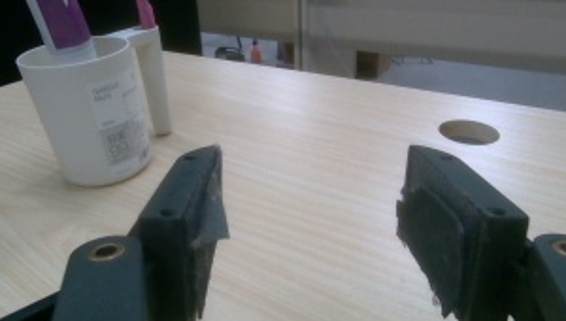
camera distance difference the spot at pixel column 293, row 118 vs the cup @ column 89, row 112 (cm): 12.7
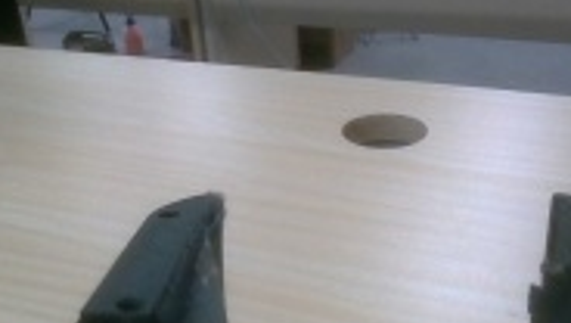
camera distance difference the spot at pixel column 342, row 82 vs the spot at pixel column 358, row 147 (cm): 9.6
